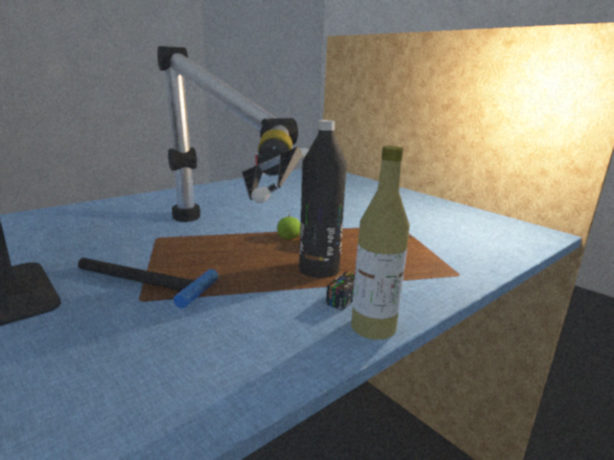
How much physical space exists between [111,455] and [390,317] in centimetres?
41.7

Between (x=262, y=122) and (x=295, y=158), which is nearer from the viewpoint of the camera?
(x=295, y=158)

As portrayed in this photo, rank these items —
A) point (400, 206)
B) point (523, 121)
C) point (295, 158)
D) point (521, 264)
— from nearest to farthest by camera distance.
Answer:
point (400, 206)
point (295, 158)
point (521, 264)
point (523, 121)

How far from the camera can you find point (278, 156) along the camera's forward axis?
2.464 feet

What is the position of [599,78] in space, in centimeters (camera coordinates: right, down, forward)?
(72.3, -37.7, 104.2)

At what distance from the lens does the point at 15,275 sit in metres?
0.812

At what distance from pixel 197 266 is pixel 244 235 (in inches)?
7.98

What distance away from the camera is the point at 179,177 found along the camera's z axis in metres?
1.115

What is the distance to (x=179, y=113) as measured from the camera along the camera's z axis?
1.069 m

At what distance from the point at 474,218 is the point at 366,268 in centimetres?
74.8

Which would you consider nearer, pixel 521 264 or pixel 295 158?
pixel 295 158

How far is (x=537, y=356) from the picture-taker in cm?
130.8

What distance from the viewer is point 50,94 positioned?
244.9 centimetres

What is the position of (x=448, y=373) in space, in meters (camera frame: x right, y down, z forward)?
(0.534, 0.541, 1.586)

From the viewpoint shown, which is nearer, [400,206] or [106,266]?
[400,206]

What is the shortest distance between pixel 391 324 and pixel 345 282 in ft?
0.418

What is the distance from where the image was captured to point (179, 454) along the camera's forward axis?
0.463 meters

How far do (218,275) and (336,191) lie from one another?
0.932 ft

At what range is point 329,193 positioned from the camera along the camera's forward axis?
0.802 metres

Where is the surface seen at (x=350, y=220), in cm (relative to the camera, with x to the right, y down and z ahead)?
(12.5, -2.6, 120.5)

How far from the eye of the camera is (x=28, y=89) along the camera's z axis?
2365 millimetres

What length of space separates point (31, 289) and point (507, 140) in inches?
49.21

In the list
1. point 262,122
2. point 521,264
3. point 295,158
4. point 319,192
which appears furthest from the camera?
point 521,264
